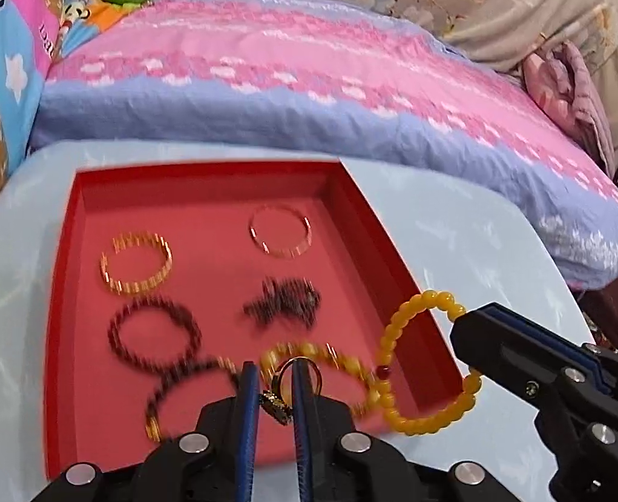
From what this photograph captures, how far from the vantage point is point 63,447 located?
0.147 meters

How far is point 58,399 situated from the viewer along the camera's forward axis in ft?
0.527

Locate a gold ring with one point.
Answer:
[278, 406]

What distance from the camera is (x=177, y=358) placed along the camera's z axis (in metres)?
0.228

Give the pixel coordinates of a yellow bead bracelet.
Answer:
(419, 360)

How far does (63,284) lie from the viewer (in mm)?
208

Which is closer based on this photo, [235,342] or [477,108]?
[235,342]

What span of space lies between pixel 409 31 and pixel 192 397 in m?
1.124

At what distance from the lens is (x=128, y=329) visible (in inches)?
9.12

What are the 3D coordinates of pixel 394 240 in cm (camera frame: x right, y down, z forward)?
(8.5, -1.1, 36.4)

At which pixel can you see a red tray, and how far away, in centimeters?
(401, 269), 27.0 centimeters

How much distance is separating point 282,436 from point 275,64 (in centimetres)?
53.3

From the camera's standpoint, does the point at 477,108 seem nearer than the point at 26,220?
No

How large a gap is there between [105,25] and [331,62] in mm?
444

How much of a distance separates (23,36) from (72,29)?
0.687 ft

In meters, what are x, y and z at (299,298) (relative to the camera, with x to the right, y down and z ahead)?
(-0.007, 0.036, 0.281)

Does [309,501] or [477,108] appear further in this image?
[477,108]

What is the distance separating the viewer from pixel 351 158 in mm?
489

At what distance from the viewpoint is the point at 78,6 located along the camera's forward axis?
49.6 centimetres

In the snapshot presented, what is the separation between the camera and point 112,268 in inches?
10.27
